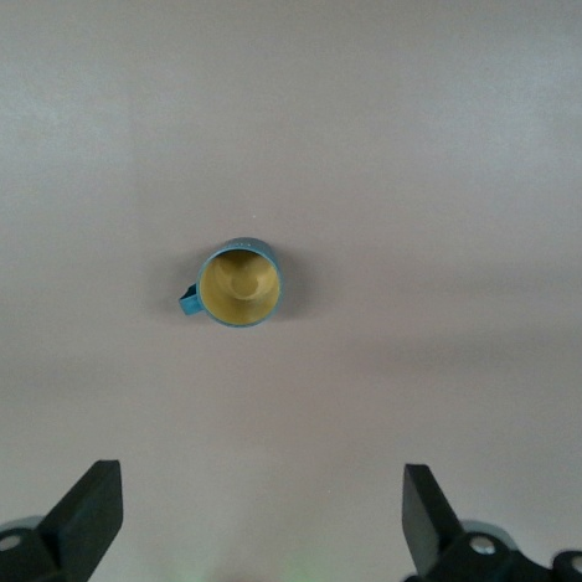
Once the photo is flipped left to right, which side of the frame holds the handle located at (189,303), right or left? right
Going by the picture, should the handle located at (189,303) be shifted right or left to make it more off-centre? left
